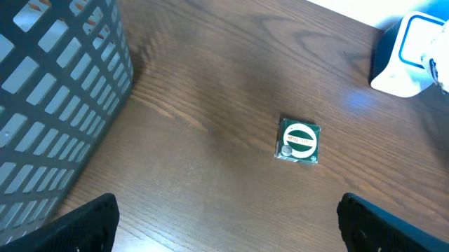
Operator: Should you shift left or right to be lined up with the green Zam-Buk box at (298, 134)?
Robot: right
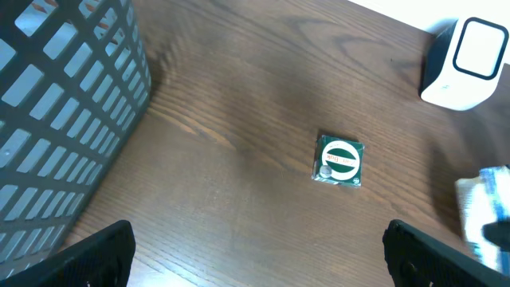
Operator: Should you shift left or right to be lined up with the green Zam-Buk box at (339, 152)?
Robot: right
